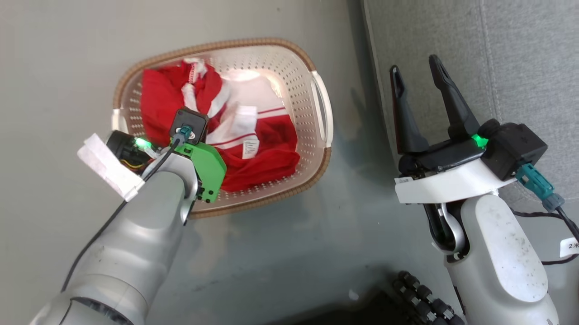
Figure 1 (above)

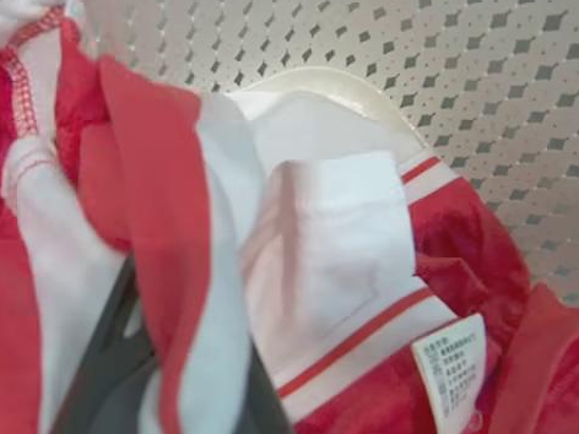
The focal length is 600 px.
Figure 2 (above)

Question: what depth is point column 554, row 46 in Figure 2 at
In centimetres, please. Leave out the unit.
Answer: 23.7

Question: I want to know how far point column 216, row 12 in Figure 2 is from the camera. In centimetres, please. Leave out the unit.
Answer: 21.3

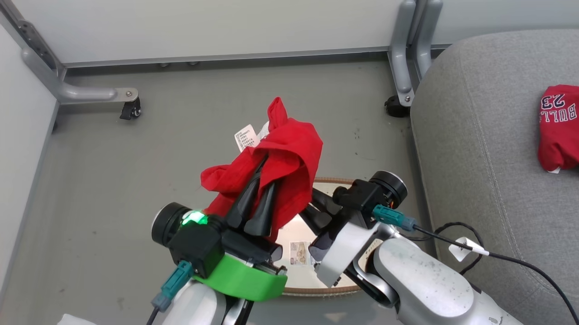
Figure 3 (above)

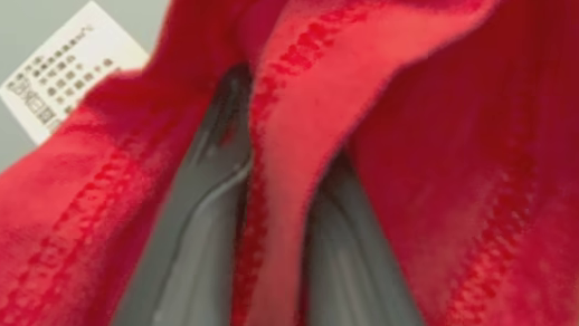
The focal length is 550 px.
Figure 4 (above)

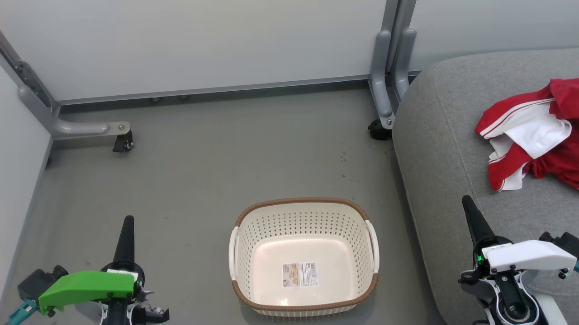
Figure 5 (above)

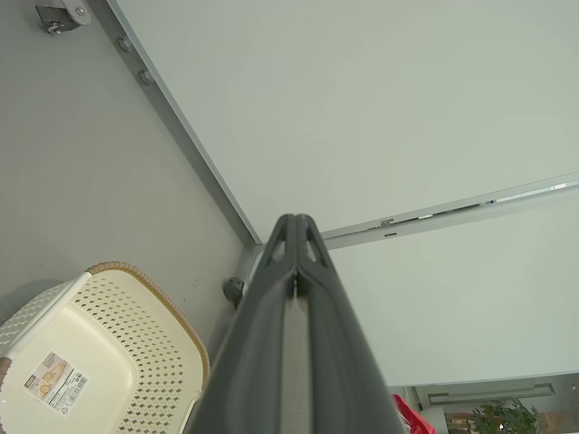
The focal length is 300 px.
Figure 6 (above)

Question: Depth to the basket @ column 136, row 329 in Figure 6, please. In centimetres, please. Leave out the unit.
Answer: 51.0

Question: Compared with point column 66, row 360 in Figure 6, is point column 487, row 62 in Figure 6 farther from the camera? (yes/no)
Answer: yes

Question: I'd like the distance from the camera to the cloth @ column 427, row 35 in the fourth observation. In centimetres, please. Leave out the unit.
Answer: 7.5

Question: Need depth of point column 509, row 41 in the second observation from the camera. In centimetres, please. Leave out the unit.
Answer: 24.7

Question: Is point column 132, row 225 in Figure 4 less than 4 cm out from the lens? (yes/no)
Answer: no

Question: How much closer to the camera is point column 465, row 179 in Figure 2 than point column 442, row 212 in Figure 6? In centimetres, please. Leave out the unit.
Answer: 53.4

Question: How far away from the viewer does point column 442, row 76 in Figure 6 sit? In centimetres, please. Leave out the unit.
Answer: 61.7

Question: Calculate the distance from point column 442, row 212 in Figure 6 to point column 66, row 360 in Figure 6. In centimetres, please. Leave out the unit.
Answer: 89.6

